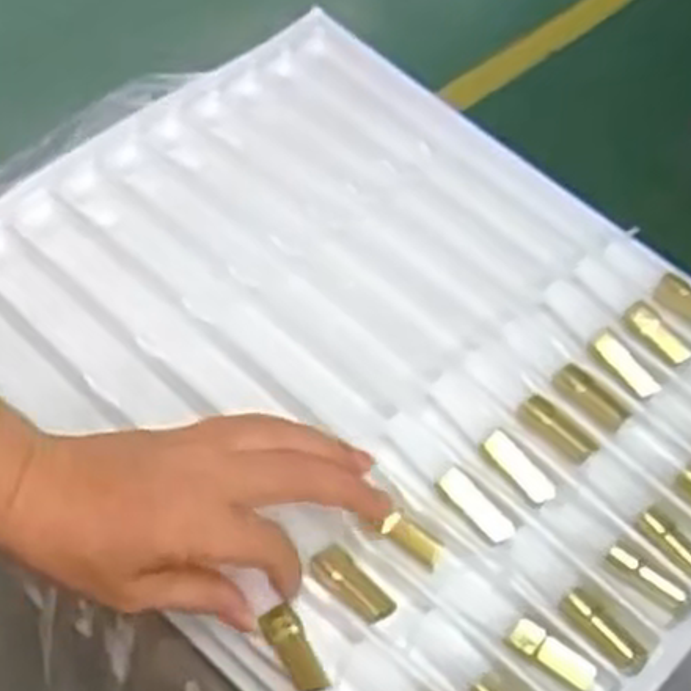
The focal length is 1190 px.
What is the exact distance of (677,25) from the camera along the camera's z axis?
1.554m

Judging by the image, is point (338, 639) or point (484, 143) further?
point (484, 143)

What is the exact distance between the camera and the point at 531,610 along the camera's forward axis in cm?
50.5

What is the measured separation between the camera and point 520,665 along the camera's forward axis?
0.493 metres

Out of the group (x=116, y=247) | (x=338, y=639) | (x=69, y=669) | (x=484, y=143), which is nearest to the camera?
(x=338, y=639)

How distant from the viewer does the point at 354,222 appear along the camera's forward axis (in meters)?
0.637

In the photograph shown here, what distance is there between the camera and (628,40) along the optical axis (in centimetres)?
155.2

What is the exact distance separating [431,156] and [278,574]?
0.292 meters

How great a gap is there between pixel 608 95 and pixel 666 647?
1.081 meters

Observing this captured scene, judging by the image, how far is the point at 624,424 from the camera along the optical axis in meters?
0.569

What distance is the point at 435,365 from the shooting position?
1.896 ft

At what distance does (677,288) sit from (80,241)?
1.033ft

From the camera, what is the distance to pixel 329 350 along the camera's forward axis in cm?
57.8

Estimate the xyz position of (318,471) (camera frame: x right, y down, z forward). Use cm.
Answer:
(-1.1, 5.1, 47.6)

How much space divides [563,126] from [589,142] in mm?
39

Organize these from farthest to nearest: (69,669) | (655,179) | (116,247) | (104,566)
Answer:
(655,179), (116,247), (69,669), (104,566)

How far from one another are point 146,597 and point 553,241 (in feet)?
1.005

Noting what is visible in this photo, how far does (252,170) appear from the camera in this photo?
2.169 ft

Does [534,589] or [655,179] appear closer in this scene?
[534,589]

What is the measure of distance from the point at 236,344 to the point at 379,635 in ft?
0.533

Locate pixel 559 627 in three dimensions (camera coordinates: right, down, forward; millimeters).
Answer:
(92, 121, 502)

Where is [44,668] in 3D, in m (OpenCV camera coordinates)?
(-0.143, 0.153, 0.566)

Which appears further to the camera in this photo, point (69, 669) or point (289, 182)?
point (289, 182)
